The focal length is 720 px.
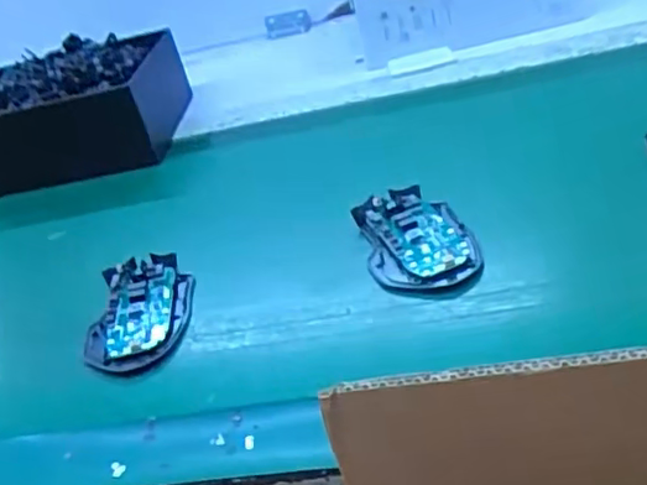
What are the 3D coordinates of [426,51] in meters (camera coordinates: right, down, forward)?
(0.116, -0.216, 0.810)

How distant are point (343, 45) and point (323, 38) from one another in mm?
38

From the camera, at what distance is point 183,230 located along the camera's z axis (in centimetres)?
70.3

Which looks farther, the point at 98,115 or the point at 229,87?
the point at 229,87

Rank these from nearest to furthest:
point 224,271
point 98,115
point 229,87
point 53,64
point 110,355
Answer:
point 110,355
point 224,271
point 98,115
point 53,64
point 229,87

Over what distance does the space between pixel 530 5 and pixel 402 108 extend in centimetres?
21.0

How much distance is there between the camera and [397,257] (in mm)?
500

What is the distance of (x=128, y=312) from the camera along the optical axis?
1.731 ft

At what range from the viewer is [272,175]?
71.9 centimetres

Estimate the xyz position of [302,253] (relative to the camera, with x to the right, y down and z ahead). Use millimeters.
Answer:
(-19, 9, 647)

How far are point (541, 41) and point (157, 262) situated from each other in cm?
46.9

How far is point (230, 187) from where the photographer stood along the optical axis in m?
0.735

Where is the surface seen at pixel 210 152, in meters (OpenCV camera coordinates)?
(-0.119, -0.094, 0.754)

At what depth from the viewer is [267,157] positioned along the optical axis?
2.402 ft

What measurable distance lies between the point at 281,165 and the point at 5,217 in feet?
0.998

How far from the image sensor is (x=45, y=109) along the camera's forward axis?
29.49 inches

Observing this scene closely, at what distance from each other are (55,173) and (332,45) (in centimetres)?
44.3

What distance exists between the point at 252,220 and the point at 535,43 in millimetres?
351

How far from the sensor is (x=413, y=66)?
0.791 meters

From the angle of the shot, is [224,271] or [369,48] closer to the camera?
[224,271]

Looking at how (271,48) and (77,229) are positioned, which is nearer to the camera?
(77,229)

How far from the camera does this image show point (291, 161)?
712mm

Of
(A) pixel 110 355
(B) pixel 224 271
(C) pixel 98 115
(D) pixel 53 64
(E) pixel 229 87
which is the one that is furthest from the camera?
(E) pixel 229 87
